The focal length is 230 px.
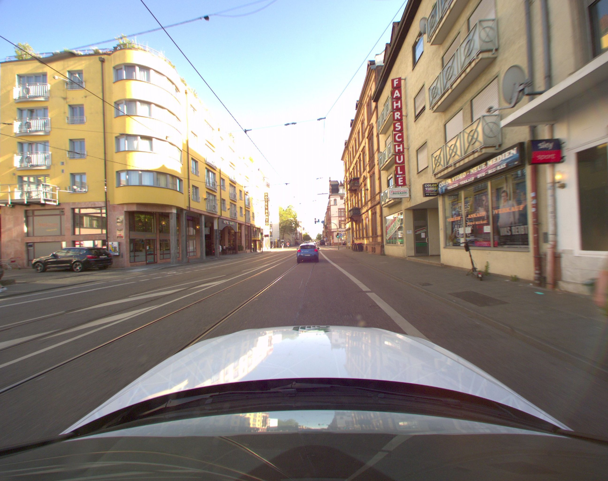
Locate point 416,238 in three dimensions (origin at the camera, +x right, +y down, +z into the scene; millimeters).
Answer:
(6989, -77, 14642)

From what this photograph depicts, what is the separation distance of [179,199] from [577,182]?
2322 cm

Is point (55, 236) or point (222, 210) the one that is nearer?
point (55, 236)

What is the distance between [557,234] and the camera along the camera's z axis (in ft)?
17.5

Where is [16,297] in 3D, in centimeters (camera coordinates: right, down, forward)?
(-1126, 224, 879)

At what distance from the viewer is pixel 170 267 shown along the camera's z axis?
718 inches

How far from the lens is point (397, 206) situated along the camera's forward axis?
15.8m

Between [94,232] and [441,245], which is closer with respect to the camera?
[441,245]

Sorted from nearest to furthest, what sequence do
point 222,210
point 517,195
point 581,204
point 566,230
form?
point 581,204
point 566,230
point 517,195
point 222,210

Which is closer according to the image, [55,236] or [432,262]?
[432,262]

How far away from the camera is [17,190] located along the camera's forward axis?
18342 mm

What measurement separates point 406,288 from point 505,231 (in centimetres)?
365

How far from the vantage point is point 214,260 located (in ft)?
84.2

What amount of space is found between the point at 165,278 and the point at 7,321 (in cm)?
691

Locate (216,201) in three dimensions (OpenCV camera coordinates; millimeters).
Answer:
(-11391, -4594, 28145)

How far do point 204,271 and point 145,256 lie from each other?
9.53m

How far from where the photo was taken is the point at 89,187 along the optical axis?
18.1 metres

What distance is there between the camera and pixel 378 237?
20757 millimetres

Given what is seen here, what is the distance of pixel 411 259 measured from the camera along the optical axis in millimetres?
13880

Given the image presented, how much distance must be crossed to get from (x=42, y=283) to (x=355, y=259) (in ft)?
62.2

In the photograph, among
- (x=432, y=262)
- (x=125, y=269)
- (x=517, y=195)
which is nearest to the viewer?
(x=517, y=195)

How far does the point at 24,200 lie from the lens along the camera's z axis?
59.8 ft

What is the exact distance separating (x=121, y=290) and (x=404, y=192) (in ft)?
48.4
